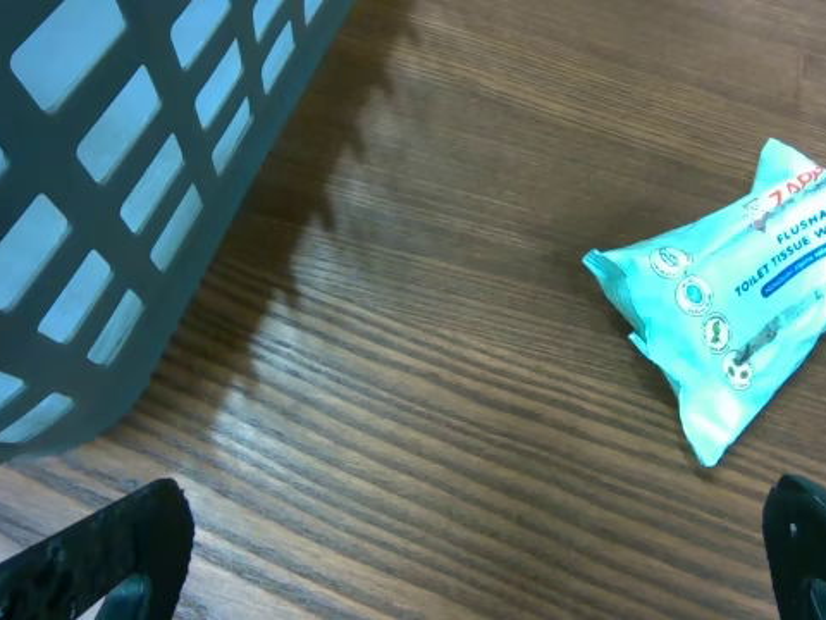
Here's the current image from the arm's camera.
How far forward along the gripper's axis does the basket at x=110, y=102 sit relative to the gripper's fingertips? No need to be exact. Approximately 0.05 meters.
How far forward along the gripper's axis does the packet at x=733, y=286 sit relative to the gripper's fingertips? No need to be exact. Approximately 0.11 meters.
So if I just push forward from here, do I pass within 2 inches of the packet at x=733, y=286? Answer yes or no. No.
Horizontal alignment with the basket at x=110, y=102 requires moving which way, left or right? Left.
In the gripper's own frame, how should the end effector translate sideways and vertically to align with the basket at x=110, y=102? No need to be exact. 0.08 meters left; 0.06 meters up.
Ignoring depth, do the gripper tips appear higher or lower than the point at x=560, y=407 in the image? Lower.
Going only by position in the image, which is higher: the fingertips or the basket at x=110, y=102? The basket at x=110, y=102.
